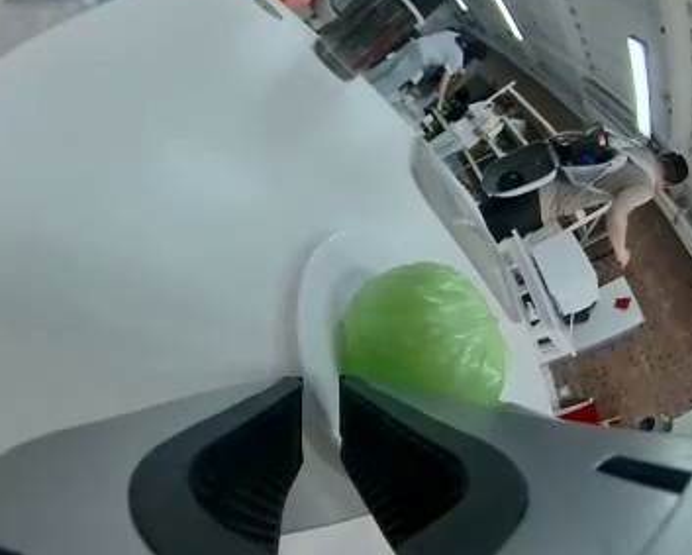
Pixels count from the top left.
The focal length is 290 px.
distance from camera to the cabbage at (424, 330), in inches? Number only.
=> 5.0
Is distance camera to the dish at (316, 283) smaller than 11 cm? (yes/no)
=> No
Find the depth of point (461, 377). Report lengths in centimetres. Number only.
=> 12.2
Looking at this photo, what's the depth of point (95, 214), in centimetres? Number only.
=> 8.4
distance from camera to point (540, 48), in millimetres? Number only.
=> 3714
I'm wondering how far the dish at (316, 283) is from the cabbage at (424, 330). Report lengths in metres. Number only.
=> 0.064
